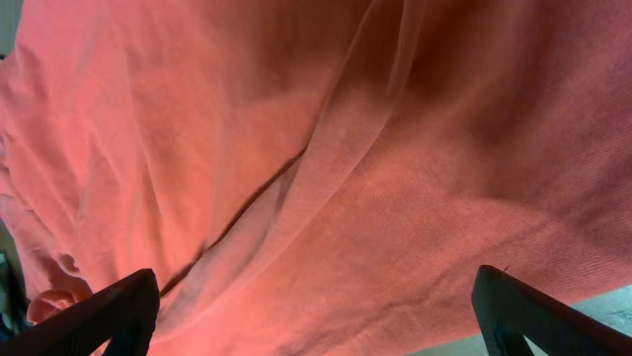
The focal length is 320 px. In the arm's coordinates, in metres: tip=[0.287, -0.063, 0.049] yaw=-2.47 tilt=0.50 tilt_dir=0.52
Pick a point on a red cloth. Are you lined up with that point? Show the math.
Red cloth: pixel (314, 152)
Where the gripper would land: (377, 213)
Offset right in the image ~ -0.028 m
Offset up in the image ~ 0.026 m
Image right, in the arm's axes = (cos(yaw), sin(yaw)) = (cos(-2.47), sin(-2.47)) = (-0.783, -0.622)
Image up, in the arm's axes = (-sin(yaw), cos(yaw)) = (0.622, -0.783)
Move = offset right * image right + offset up * image up = -0.028 * (-0.783, -0.622) + 0.026 * (0.622, -0.783) = (0.038, -0.003) m
Target = tip + move = (0.287, -0.063) + (0.038, -0.003) = (0.325, -0.066) m
Length of the move = sqrt(0.038**2 + (-0.003)**2) = 0.038 m
Lined up (within 0.02 m)? 0.038 >= 0.02, so no
